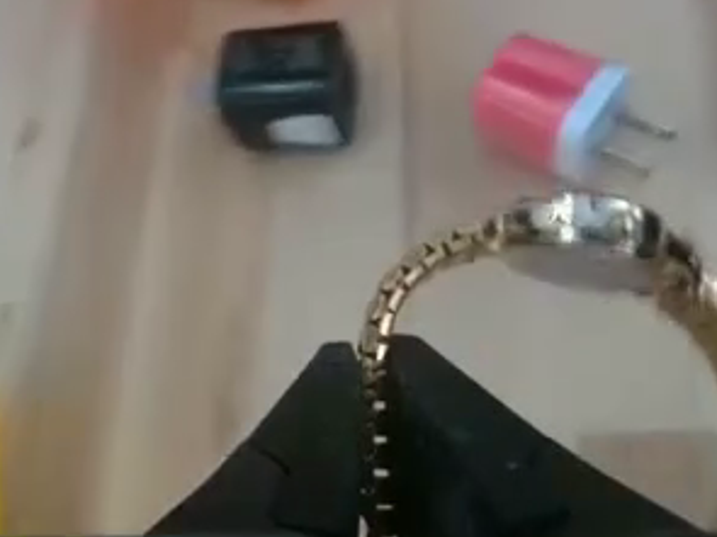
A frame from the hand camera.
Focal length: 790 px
compared to the gold watch, is the black cube charger near column 288, row 83 farther from or closer to the camera? Answer: farther
The pink charger near column 555, row 105 is the goal; which way does the gold watch move relative to the camera: farther or closer? Answer: farther
If the pink charger near column 555, row 105 stays put, which way does the black cube charger near column 288, row 83 go to reach it, right or left? Answer: right
Pick the gold watch as your reference: is the black cube charger near column 288, row 83 to the left or to the right in the frame? Answer: left
